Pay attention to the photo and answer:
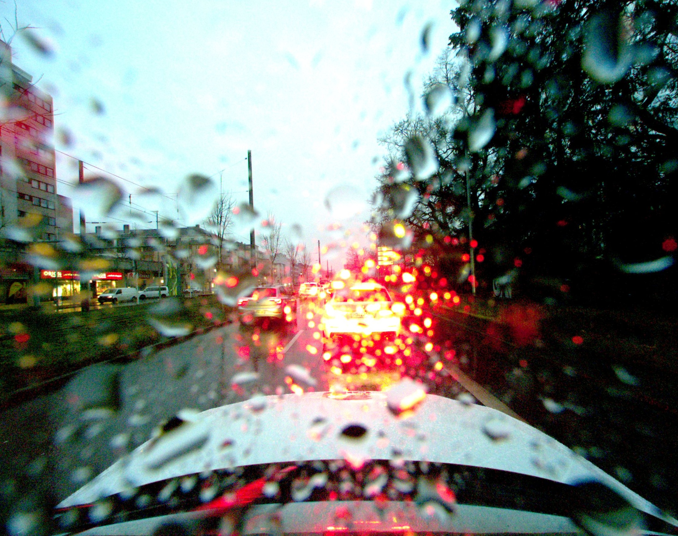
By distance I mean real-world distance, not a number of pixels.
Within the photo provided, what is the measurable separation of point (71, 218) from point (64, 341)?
75318 millimetres

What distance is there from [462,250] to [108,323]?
15.6m

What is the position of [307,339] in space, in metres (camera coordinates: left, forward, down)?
(0.66, 6.23, 1.49)

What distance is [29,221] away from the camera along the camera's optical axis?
4787cm

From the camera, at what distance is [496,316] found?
895 centimetres

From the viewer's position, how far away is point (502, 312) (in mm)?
8639

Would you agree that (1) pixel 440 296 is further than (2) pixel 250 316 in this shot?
Yes

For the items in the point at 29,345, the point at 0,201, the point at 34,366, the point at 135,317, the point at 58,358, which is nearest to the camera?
the point at 34,366

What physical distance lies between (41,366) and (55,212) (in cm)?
6513

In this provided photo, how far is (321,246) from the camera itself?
61.8m

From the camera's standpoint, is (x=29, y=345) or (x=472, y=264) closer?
(x=29, y=345)

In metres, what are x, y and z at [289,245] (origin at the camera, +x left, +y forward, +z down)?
(5.68, 34.83, -2.51)

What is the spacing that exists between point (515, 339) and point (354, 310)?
4.81 metres

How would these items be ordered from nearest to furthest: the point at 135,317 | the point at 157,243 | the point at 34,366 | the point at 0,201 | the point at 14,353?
the point at 34,366, the point at 14,353, the point at 135,317, the point at 157,243, the point at 0,201

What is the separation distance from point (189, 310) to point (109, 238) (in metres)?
22.7

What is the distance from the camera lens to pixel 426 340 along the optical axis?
245 inches

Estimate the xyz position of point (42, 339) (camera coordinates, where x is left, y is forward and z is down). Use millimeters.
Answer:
(8277, 8362, 1965)

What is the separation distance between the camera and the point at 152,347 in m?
6.80

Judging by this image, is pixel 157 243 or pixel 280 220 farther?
pixel 157 243

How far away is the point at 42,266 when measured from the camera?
3674 cm

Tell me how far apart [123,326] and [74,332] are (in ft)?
4.50

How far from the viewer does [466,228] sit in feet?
49.4

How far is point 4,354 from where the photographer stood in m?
6.54
